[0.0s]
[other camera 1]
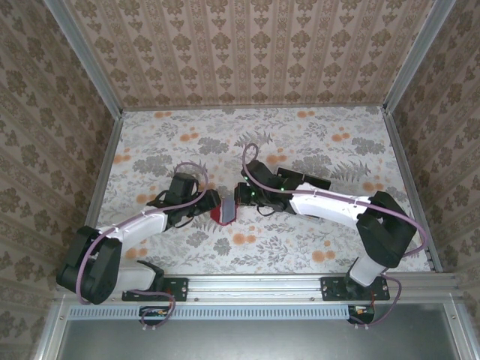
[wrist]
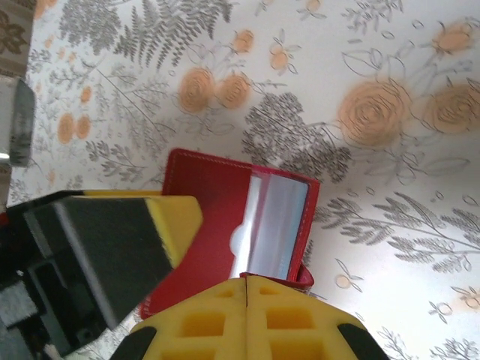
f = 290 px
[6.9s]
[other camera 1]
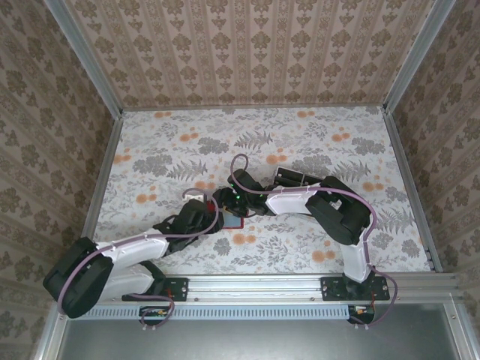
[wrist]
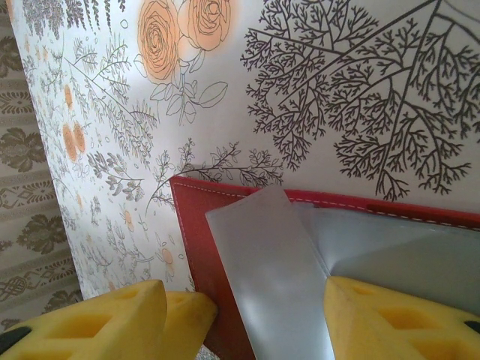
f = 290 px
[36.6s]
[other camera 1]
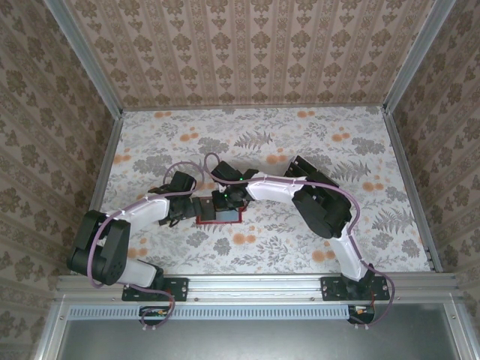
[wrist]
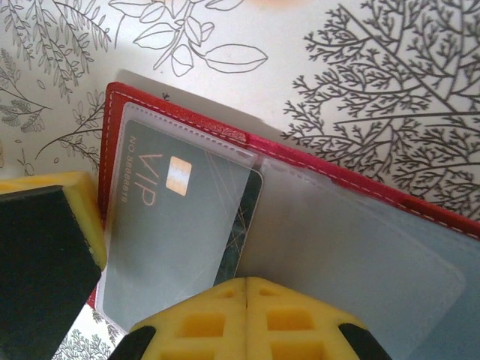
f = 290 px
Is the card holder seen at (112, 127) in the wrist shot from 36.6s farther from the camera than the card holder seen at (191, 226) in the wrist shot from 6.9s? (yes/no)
no
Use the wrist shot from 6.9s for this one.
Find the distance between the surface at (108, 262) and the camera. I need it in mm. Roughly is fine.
305
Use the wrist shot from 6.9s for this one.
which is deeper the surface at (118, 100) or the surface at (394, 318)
surface at (118, 100)
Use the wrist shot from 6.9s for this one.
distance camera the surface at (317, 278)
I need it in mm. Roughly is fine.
102
